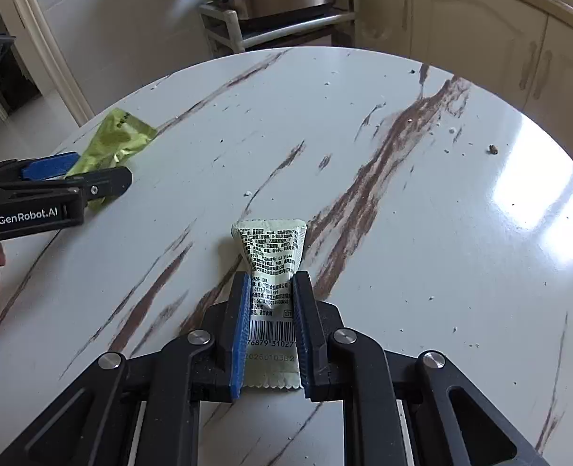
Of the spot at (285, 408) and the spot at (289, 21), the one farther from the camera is the spot at (289, 21).
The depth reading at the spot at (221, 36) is 65.3 centimeters.
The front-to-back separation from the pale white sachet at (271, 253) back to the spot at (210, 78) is 12.8 centimeters.
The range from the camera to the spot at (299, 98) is 20.6 centimeters.
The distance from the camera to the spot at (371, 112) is 18.6 centimeters.
